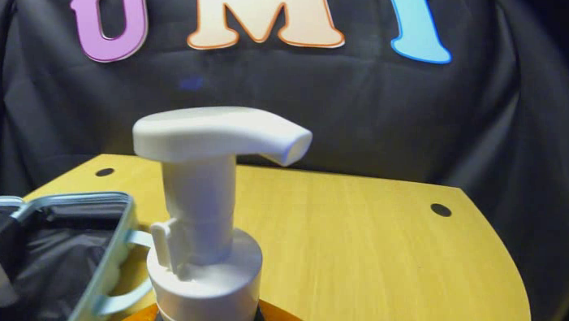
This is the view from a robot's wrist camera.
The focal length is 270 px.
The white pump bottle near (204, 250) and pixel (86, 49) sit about 837 mm from each other.
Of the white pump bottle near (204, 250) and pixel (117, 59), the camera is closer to the white pump bottle near (204, 250).
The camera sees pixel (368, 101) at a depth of 601 mm.
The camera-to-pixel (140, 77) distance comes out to 600 mm.
